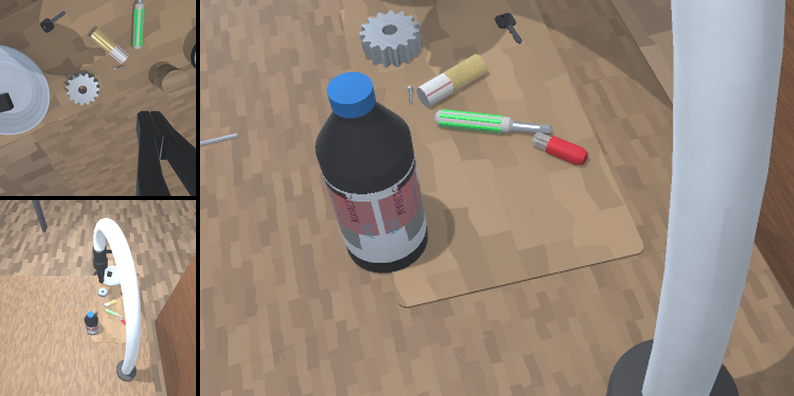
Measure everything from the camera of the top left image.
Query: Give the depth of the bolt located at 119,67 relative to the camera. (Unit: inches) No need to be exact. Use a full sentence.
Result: Looking through the camera, the bolt located at 119,67 is about 14 in away.
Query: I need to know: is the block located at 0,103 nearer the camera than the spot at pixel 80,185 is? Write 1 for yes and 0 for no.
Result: 1
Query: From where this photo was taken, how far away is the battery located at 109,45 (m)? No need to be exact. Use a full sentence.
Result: The z-distance from the camera to the battery located at 109,45 is 0.32 m.
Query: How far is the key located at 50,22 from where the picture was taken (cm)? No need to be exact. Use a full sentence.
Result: In camera coordinates, the key located at 50,22 has a depth of 32 cm.
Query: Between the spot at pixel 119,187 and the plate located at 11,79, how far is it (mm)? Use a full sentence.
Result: The Euclidean distance from the plate located at 11,79 to the spot at pixel 119,187 measures 336 mm.
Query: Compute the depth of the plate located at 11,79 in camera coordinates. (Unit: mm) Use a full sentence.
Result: From the viewpoint of this photo, the plate located at 11,79 is 351 mm away.
